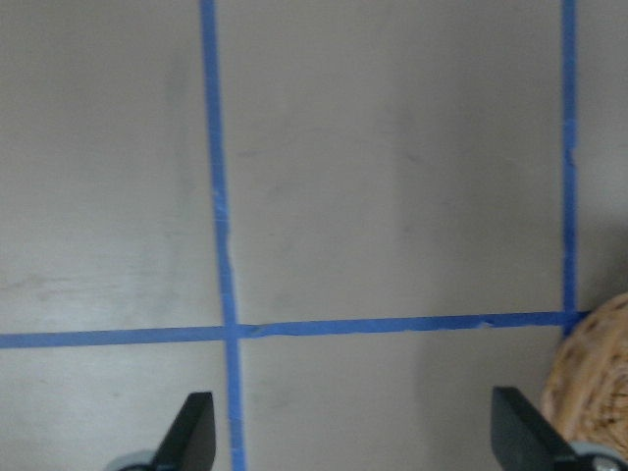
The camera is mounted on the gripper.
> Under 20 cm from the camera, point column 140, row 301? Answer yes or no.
no
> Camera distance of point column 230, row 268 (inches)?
Maybe 12.2 in.
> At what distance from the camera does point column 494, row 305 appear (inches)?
12.6 in, roughly.
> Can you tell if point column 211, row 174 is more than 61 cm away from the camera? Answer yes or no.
no
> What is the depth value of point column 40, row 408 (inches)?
Depth: 12.4 in.
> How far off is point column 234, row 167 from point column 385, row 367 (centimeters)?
They're about 17.3 cm apart.
